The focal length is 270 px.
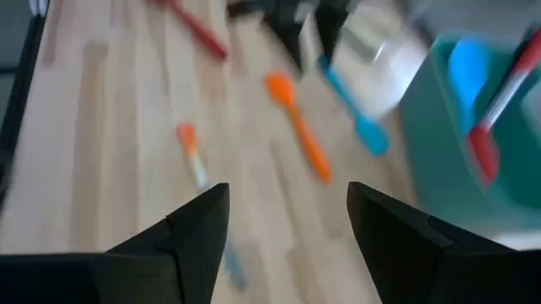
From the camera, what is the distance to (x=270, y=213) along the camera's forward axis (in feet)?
1.150

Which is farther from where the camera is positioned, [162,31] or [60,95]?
[162,31]

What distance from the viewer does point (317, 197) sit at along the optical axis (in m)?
0.373

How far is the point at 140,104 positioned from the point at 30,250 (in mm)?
217

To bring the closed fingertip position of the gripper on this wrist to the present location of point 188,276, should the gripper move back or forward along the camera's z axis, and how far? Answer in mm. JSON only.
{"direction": "back", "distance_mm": 45}

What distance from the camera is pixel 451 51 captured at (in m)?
0.408

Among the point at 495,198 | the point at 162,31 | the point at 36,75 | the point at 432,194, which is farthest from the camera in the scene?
the point at 162,31

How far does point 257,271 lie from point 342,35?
0.482 metres

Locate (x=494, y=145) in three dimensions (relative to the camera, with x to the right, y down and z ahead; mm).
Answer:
(369, -9, 442)

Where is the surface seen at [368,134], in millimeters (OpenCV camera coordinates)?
(159, -26, 439)

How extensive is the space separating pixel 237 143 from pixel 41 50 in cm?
33.8

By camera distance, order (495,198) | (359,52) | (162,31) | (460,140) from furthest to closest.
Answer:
(359,52) → (162,31) → (460,140) → (495,198)

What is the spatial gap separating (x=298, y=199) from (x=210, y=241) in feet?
0.968

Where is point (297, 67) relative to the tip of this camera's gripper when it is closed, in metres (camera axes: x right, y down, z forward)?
(0.025, -0.119, 0.221)

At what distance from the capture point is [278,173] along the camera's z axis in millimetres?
381

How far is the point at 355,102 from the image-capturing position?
0.474 meters

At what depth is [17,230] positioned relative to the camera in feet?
0.962

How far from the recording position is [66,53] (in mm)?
423

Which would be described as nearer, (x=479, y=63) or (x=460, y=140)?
(x=460, y=140)

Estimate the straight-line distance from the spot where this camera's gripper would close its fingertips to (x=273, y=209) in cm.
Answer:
25.2

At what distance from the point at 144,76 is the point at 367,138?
1.192ft

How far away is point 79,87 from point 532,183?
653 millimetres

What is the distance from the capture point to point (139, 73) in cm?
42.9

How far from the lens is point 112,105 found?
0.392 metres

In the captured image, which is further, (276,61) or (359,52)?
(359,52)

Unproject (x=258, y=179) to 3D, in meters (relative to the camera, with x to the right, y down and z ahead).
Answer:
(-0.014, 0.038, 0.372)

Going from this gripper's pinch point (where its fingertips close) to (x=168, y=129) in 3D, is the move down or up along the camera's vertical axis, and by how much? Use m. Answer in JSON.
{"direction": "up", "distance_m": 0.049}
